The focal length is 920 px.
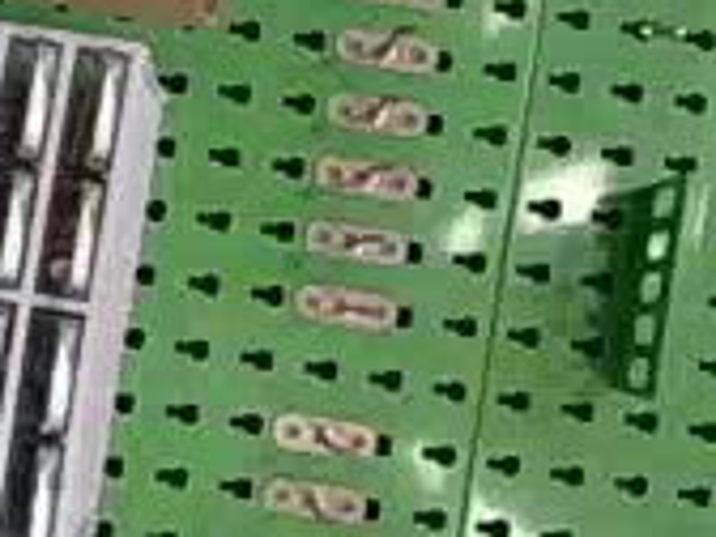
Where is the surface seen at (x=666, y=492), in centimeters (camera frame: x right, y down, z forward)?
(23.5, 17.3, 74.7)

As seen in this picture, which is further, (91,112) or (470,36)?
(470,36)

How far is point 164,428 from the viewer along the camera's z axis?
2.299ft

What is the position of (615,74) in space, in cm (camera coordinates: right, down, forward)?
(19.9, -15.2, 75.7)

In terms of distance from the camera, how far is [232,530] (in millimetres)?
704

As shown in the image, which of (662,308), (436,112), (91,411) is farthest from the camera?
(436,112)

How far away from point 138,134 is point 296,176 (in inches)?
6.04

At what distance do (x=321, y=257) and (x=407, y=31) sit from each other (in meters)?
0.19

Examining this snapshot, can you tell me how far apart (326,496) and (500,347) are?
0.584 feet

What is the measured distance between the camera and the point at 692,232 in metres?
0.68

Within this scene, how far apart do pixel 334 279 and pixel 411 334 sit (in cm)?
7.3

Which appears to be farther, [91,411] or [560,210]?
[560,210]

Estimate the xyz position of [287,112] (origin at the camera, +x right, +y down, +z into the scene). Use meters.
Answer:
(-0.057, -0.122, 0.724)

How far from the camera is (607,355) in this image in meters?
0.74

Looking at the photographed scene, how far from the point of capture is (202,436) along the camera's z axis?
704 millimetres

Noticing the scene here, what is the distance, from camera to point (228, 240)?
713 mm

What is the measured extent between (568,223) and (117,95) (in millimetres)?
373

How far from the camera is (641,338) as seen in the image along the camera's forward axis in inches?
27.67

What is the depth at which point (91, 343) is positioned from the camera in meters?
0.57

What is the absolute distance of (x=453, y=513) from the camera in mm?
726

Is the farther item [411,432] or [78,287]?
[411,432]

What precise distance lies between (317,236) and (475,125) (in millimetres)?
151

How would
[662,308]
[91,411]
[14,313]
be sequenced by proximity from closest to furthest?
[14,313], [91,411], [662,308]
